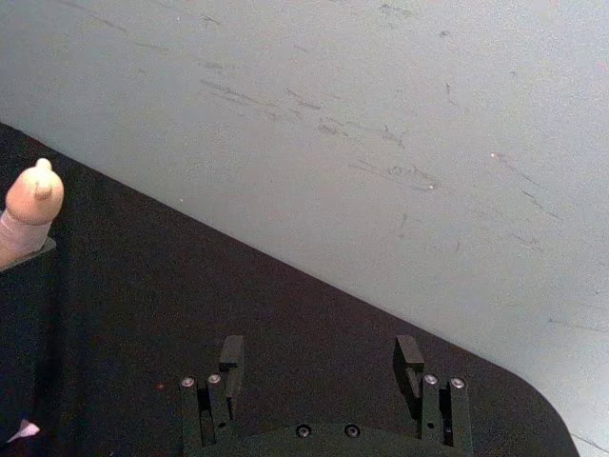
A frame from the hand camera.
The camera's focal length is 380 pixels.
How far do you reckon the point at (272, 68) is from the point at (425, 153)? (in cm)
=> Around 17.9 cm.
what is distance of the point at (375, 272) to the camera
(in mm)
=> Around 437 mm.
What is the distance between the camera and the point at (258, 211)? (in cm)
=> Around 44.8 cm.
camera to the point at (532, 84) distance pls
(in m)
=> Around 0.328 m.
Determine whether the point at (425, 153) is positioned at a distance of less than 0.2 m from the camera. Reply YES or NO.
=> NO.
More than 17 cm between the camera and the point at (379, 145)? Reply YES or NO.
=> YES.
